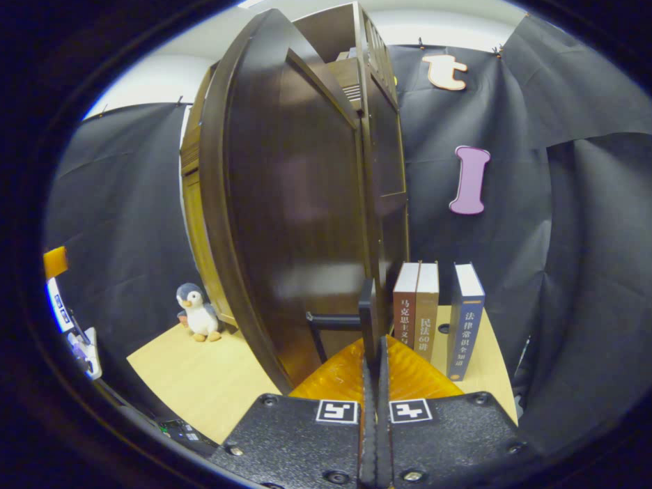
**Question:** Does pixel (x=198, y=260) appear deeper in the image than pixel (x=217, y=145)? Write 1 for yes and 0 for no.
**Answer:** 1

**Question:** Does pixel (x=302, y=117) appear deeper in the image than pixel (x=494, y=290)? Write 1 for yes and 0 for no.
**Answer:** 0

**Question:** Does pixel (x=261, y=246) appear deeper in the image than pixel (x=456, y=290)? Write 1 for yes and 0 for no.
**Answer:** 0

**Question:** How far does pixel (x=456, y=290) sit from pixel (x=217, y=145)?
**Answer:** About 0.43 meters.

